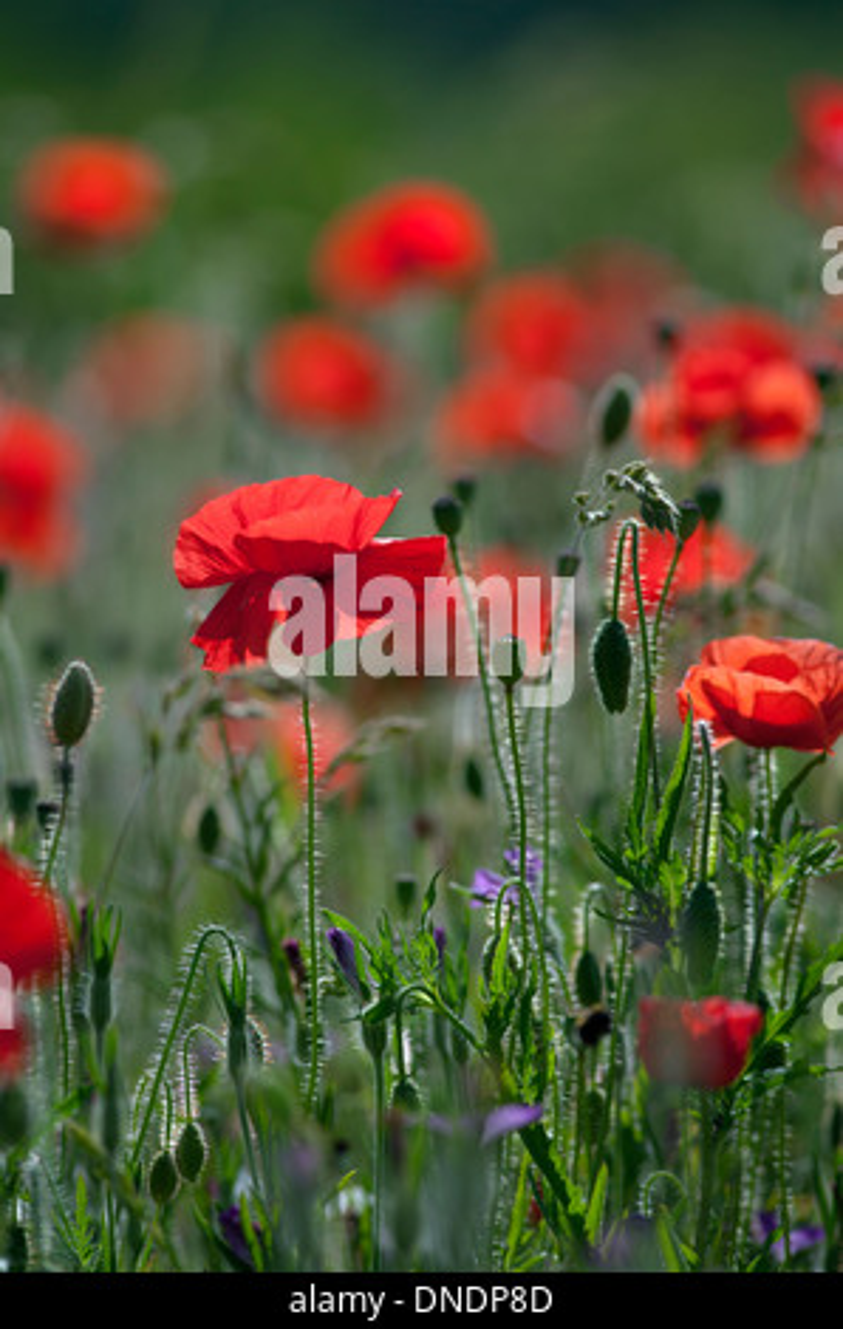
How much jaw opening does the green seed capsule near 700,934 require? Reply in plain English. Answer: Best guess: 0.9 cm.
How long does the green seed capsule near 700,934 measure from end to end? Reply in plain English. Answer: Looks like 2.2 cm.
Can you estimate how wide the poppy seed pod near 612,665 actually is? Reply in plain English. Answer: Just about 0.8 cm.
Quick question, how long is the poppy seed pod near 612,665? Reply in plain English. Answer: I'd say 2.1 cm.
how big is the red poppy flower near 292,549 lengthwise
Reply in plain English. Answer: My estimate is 6.0 cm.
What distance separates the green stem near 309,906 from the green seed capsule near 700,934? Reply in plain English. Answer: Approximately 9.0 cm.
